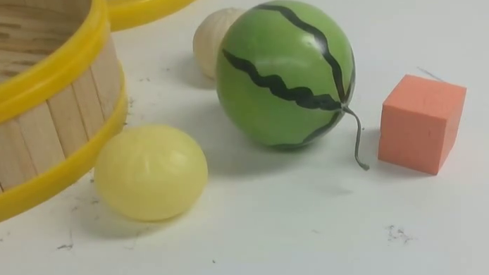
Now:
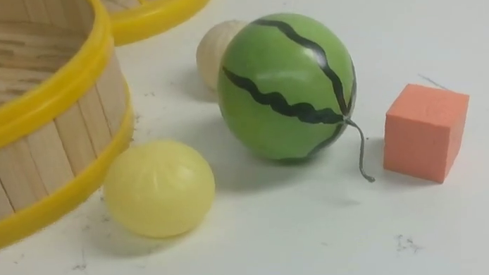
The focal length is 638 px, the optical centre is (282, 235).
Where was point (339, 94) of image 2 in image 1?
[338, 80]
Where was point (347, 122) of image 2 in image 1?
[344, 110]
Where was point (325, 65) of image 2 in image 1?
[326, 51]
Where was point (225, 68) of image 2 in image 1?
[225, 50]
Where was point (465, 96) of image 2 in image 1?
[462, 89]
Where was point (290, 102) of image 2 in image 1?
[289, 86]
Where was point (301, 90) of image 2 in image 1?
[300, 75]
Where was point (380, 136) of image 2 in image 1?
[376, 126]
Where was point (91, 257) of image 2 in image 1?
[80, 240]
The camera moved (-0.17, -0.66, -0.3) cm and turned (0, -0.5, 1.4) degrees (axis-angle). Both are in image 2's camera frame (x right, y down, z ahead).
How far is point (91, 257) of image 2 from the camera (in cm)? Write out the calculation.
Match in image 1: (80, 240)
Lens distortion: small
Without the rotation = (80, 240) rotated by (0, 0.5, -1.4) degrees = (86, 245)
Parallax in y = 245 - 257 = -12 px
Pixels from centre = 245 - 235 = 10 px
Depth = (focal length × move down - pixels from centre × move ahead) / parallax = (638 × (-0.66) - 10 × (-0.3)) / (-12) = (-421.08 - (-3)) / (-12) = -418.08 / (-12) = 34.8 cm
